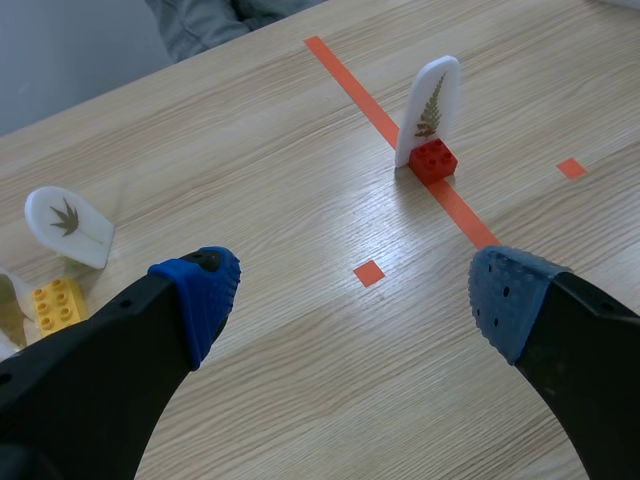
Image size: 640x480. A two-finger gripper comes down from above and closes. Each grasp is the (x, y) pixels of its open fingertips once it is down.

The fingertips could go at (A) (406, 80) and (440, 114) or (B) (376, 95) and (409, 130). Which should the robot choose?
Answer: A

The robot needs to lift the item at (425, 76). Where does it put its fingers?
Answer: [[403, 90], [465, 91]]

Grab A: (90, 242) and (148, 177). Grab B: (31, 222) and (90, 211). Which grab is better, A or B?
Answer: B

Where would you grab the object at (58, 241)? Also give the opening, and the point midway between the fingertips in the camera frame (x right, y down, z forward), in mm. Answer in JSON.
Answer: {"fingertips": [[47, 265], [68, 180]], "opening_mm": 83, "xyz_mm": [-213, -22, 313]}

